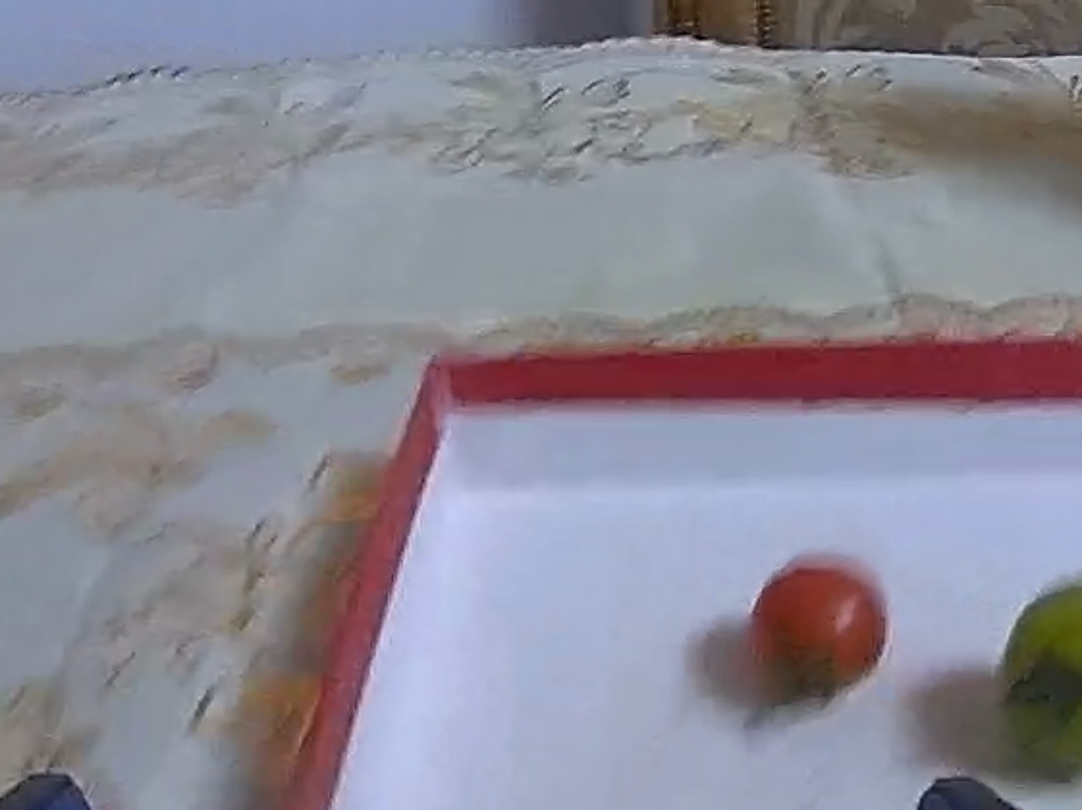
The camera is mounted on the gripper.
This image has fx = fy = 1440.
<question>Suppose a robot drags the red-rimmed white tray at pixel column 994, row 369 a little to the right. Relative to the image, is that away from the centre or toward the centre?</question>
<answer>away from the centre</answer>
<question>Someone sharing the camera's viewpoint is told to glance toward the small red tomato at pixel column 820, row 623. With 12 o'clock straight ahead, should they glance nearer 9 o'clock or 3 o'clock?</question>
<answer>3 o'clock</answer>
